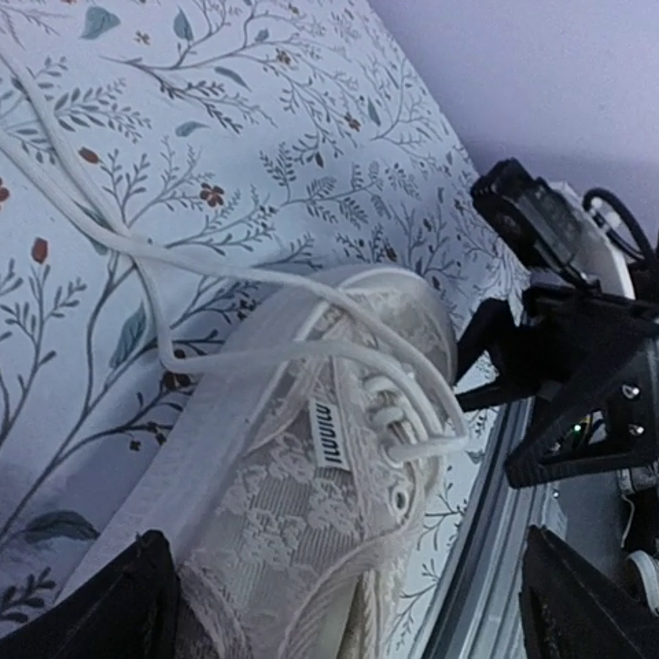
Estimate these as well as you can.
For the fingers to line up with the small white label at <328, 438>, the hand should shift 0.6 cm to the left.
From the viewpoint of this photo, the small white label at <328, 438> is 14.7 cm away.
